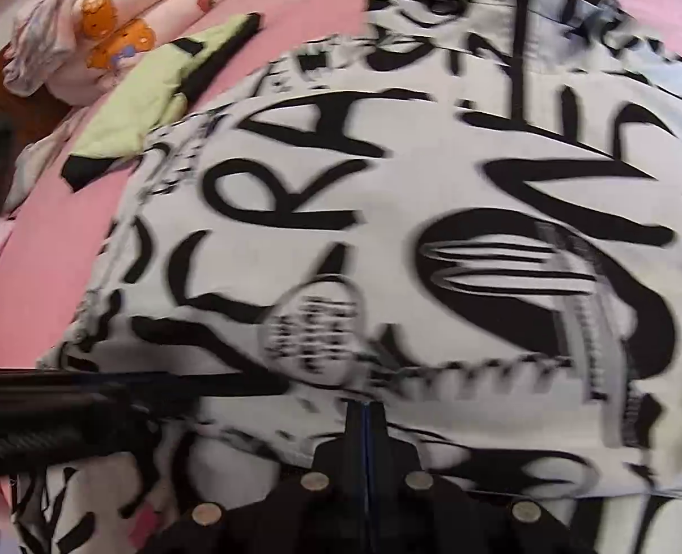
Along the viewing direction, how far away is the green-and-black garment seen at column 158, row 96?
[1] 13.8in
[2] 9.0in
[1] 13.8in
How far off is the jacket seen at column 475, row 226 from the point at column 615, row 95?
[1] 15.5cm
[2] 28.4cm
[1] 15.5cm
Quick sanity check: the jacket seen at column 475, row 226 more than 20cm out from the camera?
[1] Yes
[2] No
[2] No
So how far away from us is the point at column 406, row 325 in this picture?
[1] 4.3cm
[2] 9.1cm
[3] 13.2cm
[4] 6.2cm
[3] 13.2cm
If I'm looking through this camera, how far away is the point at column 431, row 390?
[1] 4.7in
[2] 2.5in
[1] 4.7in
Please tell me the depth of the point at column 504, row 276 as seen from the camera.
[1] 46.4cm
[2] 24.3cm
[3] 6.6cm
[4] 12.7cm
[4] 12.7cm
